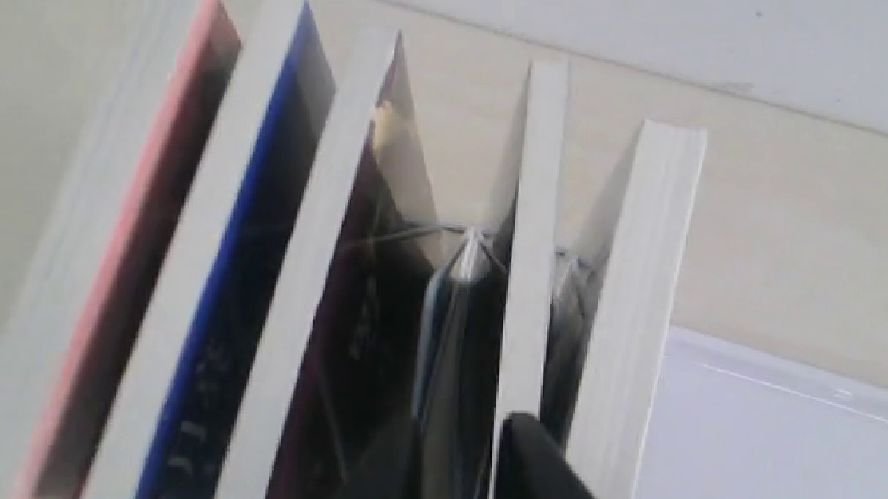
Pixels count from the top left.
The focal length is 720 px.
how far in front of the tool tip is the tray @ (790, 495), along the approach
The tray @ (790, 495) is 8 inches ahead.

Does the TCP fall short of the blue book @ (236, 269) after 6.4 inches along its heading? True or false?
False.

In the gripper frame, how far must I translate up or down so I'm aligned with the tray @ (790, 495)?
Shift 6 inches down to line up.

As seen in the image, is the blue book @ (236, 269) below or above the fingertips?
In the image, the blue book @ (236, 269) is above the fingertips.

